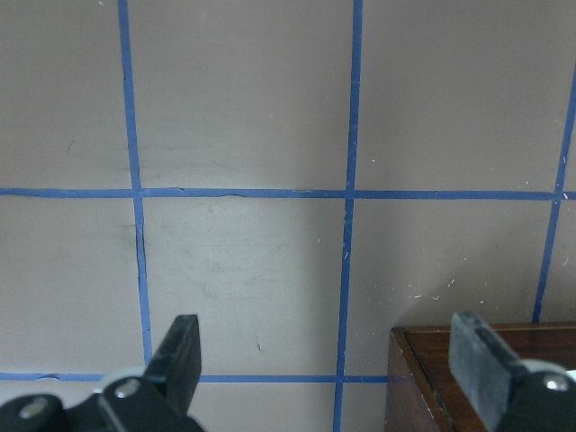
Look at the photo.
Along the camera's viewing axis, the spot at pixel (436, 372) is 425 mm out.
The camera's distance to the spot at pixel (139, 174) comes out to 466 mm.
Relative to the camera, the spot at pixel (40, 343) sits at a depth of 512 mm.
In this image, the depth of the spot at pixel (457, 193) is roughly 478 mm.
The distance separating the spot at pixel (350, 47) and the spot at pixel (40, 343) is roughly 501 mm.
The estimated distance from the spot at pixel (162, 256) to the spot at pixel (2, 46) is 274 mm.
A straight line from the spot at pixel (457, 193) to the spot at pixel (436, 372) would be 196 mm long.
